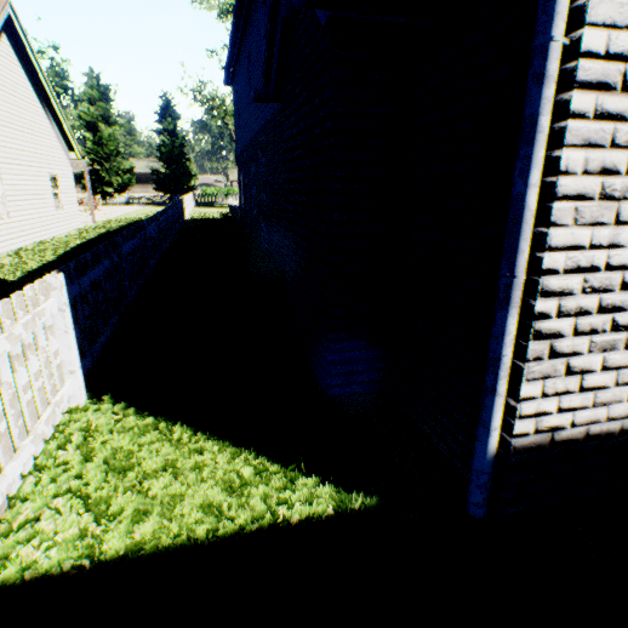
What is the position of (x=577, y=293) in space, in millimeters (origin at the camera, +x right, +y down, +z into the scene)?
(1353, -105, 2025)

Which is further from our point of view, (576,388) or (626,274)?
(576,388)

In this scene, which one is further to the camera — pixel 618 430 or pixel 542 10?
pixel 618 430

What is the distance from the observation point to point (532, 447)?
2.29 meters

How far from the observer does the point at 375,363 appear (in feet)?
12.3

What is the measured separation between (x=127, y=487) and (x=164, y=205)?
4525 cm

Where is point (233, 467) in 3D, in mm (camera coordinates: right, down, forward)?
(-614, 1156, 2951)

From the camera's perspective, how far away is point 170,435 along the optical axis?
3374mm

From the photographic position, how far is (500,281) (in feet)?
6.62

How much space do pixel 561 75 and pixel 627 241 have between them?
895 millimetres

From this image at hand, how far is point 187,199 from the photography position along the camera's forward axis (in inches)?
1089

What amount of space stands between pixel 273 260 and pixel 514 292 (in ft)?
28.5

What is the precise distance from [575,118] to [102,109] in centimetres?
4911

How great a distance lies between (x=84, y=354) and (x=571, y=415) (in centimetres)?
444

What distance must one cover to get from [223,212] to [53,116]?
50.6 ft

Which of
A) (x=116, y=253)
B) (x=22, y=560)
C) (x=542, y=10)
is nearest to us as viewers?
(x=542, y=10)

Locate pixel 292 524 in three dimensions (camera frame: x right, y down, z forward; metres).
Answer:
(-0.14, 1.38, 2.59)

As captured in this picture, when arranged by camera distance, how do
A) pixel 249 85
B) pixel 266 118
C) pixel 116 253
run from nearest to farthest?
1. pixel 116 253
2. pixel 266 118
3. pixel 249 85

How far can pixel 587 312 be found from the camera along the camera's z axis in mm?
2079

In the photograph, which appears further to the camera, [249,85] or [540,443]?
[249,85]

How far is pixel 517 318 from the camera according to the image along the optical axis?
6.68 ft

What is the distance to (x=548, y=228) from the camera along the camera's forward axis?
6.10ft

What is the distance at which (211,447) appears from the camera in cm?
323
